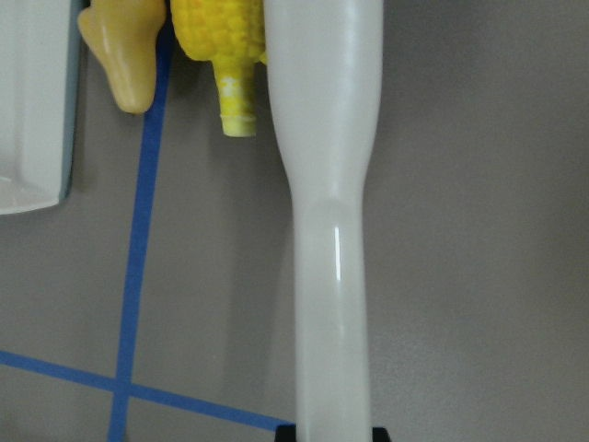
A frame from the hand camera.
Taking the spot at (337, 390) as the reference, the spot at (273, 276) is farther away by 11.4 cm.
Taking the spot at (576, 124) as the reference, the spot at (451, 327) is farther away by 3.5 cm.
Taking the spot at (364, 349) as the reference, the spot at (161, 401) is farther away by 13.8 cm.
The depth of the spot at (543, 373) is 24.1 cm.
Going straight from the spot at (576, 124) to the spot at (364, 349) covers 16.0 cm.
The spot at (161, 401) and the spot at (543, 373) are 22.8 cm apart.
In the real scene, the spot at (273, 276) and the spot at (337, 390) are separated by 11.8 cm, point to point.
